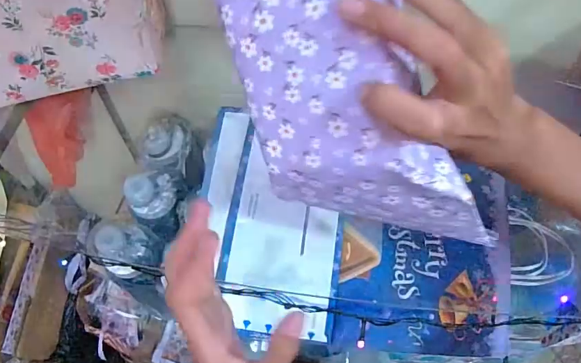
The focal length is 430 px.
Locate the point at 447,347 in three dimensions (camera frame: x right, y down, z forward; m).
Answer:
(0.171, 0.177, 0.413)

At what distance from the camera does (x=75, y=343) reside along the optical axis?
0.88m

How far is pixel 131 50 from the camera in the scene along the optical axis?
0.35 m

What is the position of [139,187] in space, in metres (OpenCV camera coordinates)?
(-0.181, 0.007, 0.492)

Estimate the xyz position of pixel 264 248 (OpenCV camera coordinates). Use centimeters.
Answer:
(-2.7, 6.9, 43.4)

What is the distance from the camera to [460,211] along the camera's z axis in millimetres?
220

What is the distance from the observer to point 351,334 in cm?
41.4

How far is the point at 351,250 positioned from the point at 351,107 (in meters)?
0.28

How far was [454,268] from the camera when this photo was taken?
449 millimetres

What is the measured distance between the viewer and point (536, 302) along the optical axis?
0.48m

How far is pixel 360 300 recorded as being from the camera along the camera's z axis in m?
0.43

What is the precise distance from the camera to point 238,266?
1.378 feet

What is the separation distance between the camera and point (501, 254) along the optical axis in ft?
1.49
